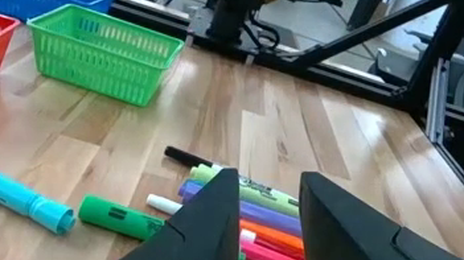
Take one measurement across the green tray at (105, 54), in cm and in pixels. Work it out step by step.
Physical span ≈ 14.3 cm
Opposite edges: (32, 31), (163, 73)
Span in the image = √((163 − 32)² + (73 − 31)²) = 138 px
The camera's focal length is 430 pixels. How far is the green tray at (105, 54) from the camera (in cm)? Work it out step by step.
Distance from the camera = focal length × physical span / span in the image = 430 × 14.3 / 138 = 44.6 cm
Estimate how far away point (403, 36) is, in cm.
82.3
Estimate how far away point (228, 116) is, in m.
0.541
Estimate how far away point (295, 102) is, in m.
0.663
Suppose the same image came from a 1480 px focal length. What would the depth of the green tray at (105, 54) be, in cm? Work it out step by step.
Distance from the camera = focal length × physical span / span in the image = 1480 × 14.3 / 138 = 153.4 cm
